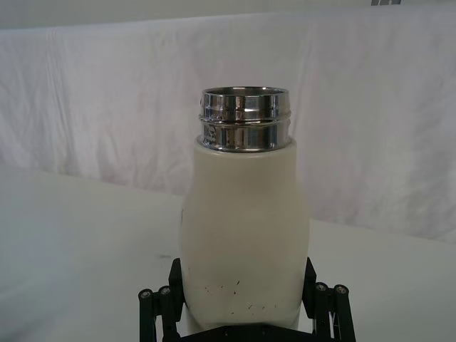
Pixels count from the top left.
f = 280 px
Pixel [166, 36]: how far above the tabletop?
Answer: Measured up from the tabletop, pixel [166, 36] is at 27.9 cm.
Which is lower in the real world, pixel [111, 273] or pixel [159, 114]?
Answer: Of pixel [111, 273] and pixel [159, 114], pixel [111, 273] is lower.
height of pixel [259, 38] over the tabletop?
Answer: Relative to the tabletop, the height of pixel [259, 38] is 27.0 cm.
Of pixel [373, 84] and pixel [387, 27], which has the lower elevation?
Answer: The one that's lower is pixel [373, 84].
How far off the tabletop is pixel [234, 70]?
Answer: Pixel [234, 70] is 22.2 cm above the tabletop.
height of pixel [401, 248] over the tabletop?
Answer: Relative to the tabletop, the height of pixel [401, 248] is 0.0 cm.
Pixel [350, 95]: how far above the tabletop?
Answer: Relative to the tabletop, the height of pixel [350, 95] is 18.7 cm.
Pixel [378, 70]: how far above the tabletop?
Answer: Relative to the tabletop, the height of pixel [378, 70] is 22.3 cm.
